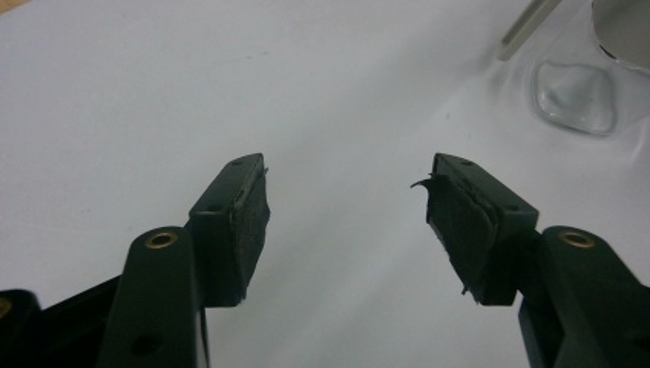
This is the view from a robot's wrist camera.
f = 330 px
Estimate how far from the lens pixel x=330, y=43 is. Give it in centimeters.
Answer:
28.5cm
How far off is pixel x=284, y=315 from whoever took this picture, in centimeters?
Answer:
19.8cm
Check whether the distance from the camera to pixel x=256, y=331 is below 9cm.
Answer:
No
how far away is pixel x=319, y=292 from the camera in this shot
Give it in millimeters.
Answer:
205mm
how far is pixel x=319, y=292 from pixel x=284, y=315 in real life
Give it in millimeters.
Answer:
25mm
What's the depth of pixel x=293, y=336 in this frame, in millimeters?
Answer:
194mm
